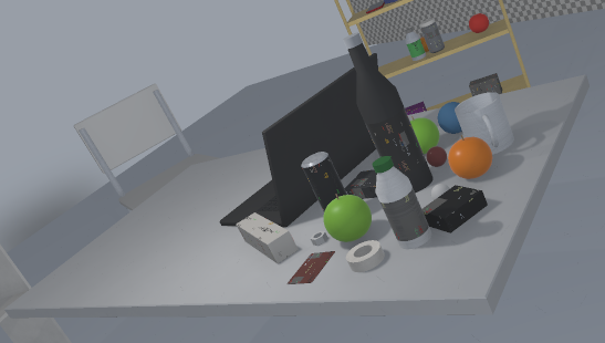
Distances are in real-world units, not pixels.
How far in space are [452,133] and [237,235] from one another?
504 millimetres

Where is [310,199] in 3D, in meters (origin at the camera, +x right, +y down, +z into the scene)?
(0.016, 0.058, 1.280)

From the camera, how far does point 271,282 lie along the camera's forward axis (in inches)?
41.58

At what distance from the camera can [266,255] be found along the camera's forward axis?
115.9 centimetres

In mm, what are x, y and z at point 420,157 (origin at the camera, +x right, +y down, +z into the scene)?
(214, -25, 1111)

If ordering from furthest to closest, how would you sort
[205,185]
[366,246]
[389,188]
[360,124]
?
[205,185], [360,124], [366,246], [389,188]

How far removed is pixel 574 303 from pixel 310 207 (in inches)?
33.32

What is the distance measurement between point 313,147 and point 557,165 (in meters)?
1.474

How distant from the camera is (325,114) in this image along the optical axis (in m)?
1.238

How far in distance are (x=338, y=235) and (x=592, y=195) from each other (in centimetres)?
138.4

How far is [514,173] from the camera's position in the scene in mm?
1015

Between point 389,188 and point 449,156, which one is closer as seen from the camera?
point 389,188

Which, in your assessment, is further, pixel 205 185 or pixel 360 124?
pixel 205 185

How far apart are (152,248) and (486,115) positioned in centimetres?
84.7

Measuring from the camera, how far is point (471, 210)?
37.24 inches

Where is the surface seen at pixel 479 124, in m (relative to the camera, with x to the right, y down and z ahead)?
(0.319, -0.085, 1.100)

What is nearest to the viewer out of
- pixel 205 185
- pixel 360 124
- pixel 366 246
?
pixel 366 246

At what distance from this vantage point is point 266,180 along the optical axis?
5.174ft

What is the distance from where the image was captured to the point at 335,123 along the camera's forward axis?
4.175ft

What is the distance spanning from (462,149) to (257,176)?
727 millimetres

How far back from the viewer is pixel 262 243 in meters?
1.129

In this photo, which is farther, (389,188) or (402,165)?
(402,165)

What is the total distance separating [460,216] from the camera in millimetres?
938
